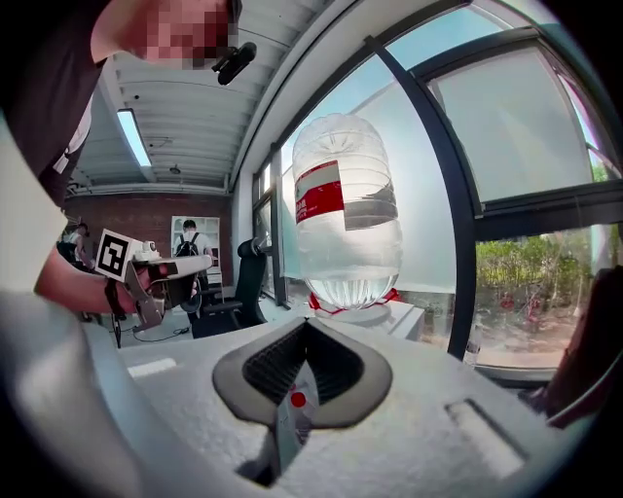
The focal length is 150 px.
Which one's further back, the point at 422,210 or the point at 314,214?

the point at 422,210

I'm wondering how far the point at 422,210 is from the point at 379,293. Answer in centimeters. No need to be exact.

approximately 56 centimeters

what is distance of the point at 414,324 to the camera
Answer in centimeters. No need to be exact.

approximately 24 centimeters

